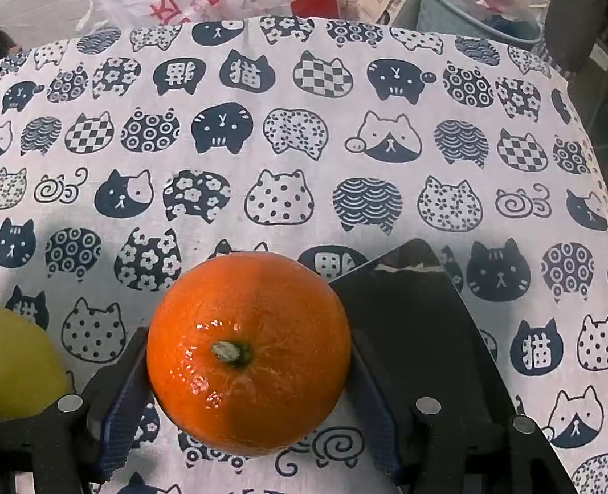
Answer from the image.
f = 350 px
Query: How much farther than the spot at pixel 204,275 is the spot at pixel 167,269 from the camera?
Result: About 8.4 centimetres.
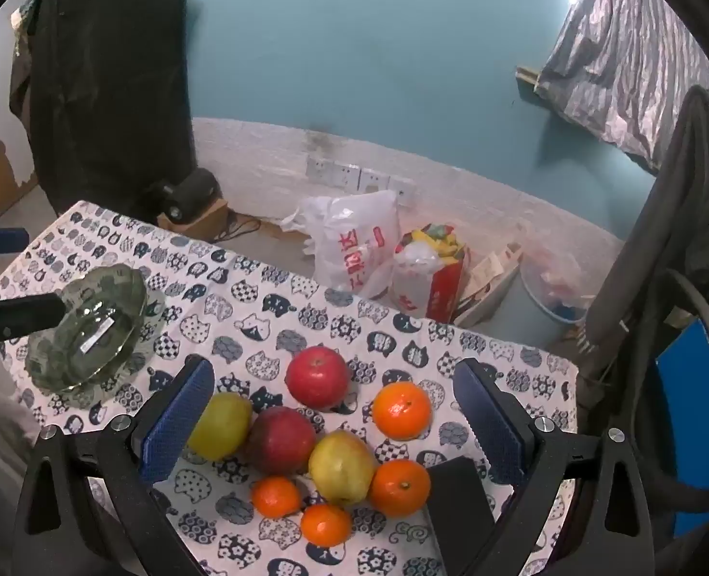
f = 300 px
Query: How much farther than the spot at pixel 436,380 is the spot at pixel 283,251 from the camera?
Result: About 66.3 centimetres.
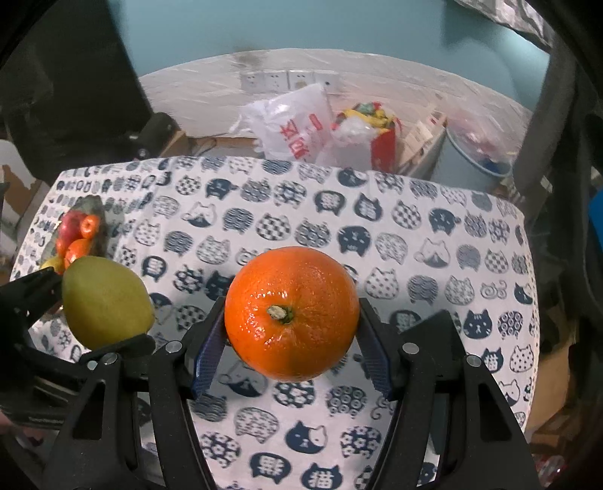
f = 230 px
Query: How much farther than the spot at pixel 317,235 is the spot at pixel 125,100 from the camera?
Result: About 36.7 centimetres.
